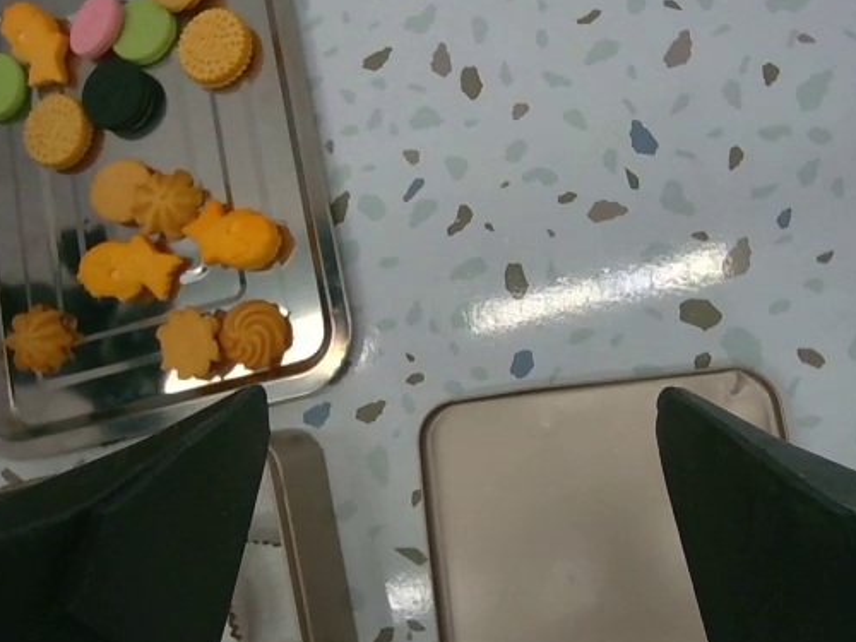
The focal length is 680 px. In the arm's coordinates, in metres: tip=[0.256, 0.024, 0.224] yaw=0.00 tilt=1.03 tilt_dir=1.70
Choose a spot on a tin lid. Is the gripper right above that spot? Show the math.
Tin lid: pixel (593, 569)
Where the gripper would land: (551, 409)
Gap right in the picture: about 0.019 m
Gap up in the picture: about -0.081 m
Picture right, in the arm's axes = (cos(yaw), sin(yaw)) = (cos(0.00), sin(0.00)) = (1.000, 0.000)
Picture up, in the arm's axes = (-sin(yaw), cos(yaw)) = (0.000, 1.000)
Move = gap right * picture right + gap up * picture up = 0.019 * (1.000, 0.000) + (-0.081) * (0.000, 1.000) = (0.019, -0.081) m
Goal = tip + move = (0.256, 0.024) + (0.019, -0.081) = (0.275, -0.057) m
Distance to move = sqrt(0.019^2 + (-0.081)^2) = 0.083 m
Lined up (within 0.02 m)? 0.083 >= 0.02, so no
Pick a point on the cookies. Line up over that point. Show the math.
Cookies: pixel (144, 209)
Where the gripper would land: (551, 409)
Gap right in the picture: about -0.240 m
Gap up in the picture: about 0.120 m
Picture right, in the arm's axes = (cos(yaw), sin(yaw)) = (cos(0.00), sin(0.00)) = (1.000, 0.000)
Picture up, in the arm's axes = (-sin(yaw), cos(yaw)) = (0.000, 1.000)
Move = gap right * picture right + gap up * picture up = -0.240 * (1.000, 0.000) + 0.120 * (0.000, 1.000) = (-0.240, 0.120) m
Goal = tip + move = (0.256, 0.024) + (-0.240, 0.120) = (0.016, 0.144) m
Distance to move = sqrt((-0.240)^2 + 0.120^2) = 0.268 m
Lined up to begin with (within 0.02 m)? 0.268 >= 0.02, so no
